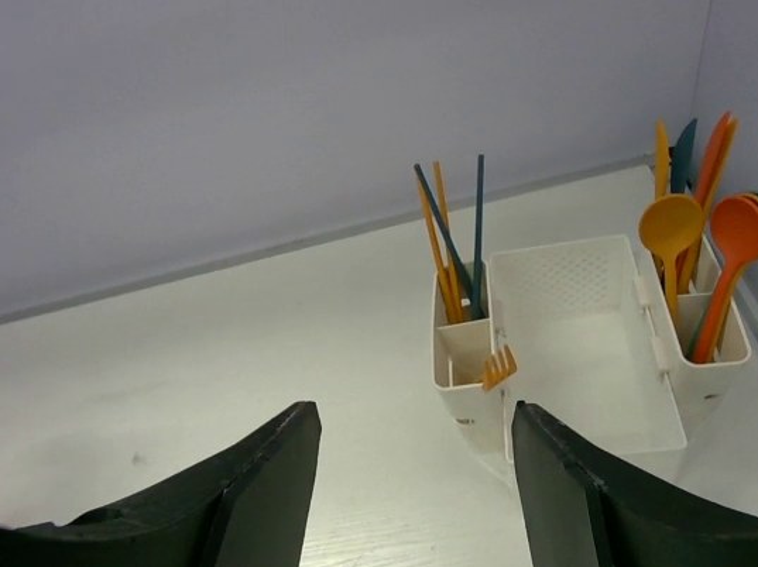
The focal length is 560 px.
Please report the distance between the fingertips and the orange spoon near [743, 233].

About 29.6 centimeters.

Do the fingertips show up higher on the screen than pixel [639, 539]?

Yes.

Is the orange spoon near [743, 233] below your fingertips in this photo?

No.

